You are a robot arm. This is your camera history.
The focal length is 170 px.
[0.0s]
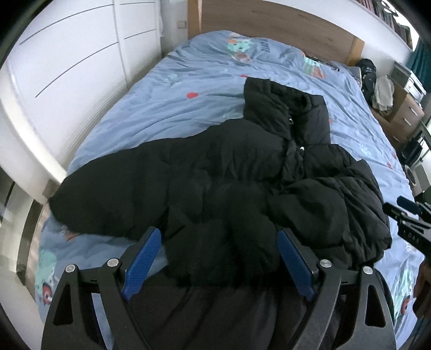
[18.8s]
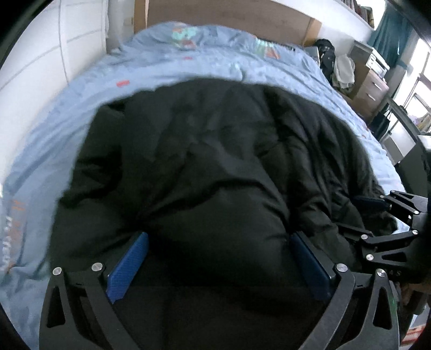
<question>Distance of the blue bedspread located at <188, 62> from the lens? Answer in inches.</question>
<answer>18.7 in</answer>
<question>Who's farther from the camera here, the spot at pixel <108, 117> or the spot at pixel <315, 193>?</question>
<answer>The spot at pixel <108, 117></answer>
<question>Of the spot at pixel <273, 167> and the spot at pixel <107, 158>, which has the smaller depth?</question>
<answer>The spot at pixel <273, 167></answer>
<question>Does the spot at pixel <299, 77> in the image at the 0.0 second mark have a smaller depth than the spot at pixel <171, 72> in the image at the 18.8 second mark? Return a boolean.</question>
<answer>False</answer>
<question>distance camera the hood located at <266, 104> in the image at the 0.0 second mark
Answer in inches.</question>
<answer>14.2 in</answer>
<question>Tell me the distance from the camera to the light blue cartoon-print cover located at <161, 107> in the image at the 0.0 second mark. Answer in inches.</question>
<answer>18.2 in</answer>
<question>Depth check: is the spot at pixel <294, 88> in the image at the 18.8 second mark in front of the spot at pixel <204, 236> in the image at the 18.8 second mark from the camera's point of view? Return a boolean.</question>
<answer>False</answer>
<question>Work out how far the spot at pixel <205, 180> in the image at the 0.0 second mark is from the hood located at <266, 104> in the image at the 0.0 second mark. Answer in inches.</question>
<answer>9.6 in</answer>
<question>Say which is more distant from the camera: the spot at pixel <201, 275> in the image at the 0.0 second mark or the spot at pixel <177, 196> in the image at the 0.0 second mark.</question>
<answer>The spot at pixel <177, 196> in the image at the 0.0 second mark</answer>
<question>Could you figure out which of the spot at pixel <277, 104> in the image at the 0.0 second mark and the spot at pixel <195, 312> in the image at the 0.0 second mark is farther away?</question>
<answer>The spot at pixel <277, 104> in the image at the 0.0 second mark</answer>
